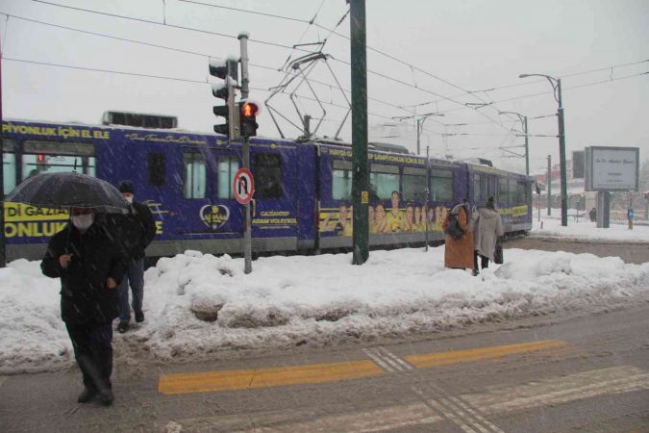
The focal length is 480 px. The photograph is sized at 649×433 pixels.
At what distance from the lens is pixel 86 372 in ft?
12.6

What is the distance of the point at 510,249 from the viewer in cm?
1502

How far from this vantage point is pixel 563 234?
24516 mm

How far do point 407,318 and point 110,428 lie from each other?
4082mm

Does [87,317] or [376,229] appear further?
[376,229]

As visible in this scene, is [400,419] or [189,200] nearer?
[400,419]

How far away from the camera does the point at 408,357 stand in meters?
5.16

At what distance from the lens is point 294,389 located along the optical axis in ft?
13.9

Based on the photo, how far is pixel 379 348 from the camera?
5.47 metres

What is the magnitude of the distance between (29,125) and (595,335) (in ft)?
33.3

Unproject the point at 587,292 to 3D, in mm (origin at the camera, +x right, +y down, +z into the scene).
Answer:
(4696, 1345, 8523)

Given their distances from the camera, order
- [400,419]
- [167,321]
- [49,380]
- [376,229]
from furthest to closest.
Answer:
[376,229] > [167,321] > [49,380] > [400,419]

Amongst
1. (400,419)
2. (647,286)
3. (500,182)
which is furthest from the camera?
(500,182)

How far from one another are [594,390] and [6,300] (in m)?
6.30

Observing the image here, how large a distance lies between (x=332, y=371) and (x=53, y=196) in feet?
9.58

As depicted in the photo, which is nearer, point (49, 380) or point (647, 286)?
point (49, 380)

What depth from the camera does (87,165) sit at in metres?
9.64

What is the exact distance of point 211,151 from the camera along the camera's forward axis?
436 inches

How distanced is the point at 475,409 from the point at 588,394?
1.10m

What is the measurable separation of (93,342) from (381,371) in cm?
260

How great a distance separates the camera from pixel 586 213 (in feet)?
161

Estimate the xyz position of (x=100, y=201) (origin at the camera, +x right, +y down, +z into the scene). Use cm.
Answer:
(-176, -12, 376)

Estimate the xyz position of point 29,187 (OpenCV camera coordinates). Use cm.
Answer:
(-246, -24, 399)
